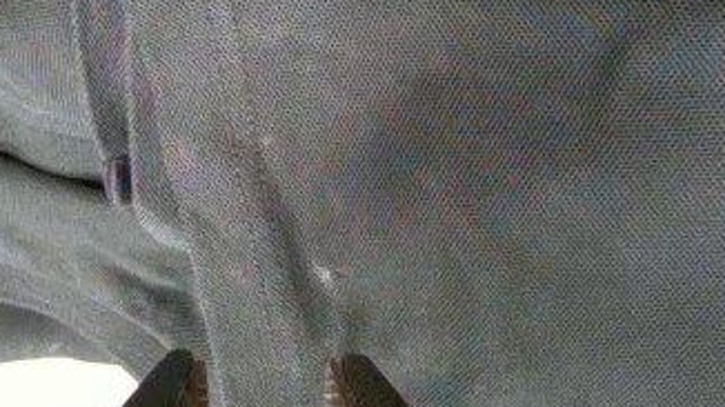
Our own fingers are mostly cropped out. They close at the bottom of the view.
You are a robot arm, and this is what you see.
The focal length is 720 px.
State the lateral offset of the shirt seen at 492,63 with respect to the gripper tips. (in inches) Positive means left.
-1.8
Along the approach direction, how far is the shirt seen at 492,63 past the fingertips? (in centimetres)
6.5
